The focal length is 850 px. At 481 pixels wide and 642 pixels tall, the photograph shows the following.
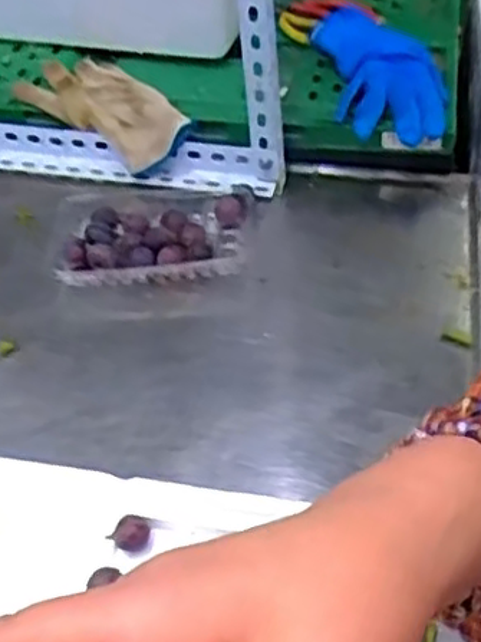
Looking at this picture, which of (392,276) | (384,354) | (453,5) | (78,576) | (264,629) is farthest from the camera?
(453,5)

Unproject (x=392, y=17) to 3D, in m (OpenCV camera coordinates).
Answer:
(0.166, -0.328, 0.949)

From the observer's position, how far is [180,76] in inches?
35.65

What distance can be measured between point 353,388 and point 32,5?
1.880ft

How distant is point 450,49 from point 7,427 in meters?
0.587

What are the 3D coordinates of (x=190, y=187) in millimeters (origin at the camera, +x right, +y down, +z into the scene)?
(-50, -131, 858)

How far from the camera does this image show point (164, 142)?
2.789 ft

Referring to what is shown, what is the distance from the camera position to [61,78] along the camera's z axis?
35.74 inches

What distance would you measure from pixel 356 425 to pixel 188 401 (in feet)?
0.441

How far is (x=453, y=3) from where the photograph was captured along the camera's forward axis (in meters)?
0.987

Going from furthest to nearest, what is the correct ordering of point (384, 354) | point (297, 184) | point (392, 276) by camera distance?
1. point (297, 184)
2. point (392, 276)
3. point (384, 354)

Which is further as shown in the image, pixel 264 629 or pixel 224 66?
pixel 224 66

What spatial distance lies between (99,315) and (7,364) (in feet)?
0.289

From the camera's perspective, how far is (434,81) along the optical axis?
830 millimetres

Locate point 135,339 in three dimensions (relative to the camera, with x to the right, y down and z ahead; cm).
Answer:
(-8.9, 1.6, 72.5)

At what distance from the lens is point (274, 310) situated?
727 millimetres

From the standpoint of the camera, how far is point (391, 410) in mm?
646

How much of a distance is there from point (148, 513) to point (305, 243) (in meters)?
0.322

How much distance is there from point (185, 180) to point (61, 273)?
173 millimetres

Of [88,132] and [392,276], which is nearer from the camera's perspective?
[392,276]

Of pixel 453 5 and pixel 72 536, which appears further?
pixel 453 5

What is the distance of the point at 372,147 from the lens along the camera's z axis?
833mm

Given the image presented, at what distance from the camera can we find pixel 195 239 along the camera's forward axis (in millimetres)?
770
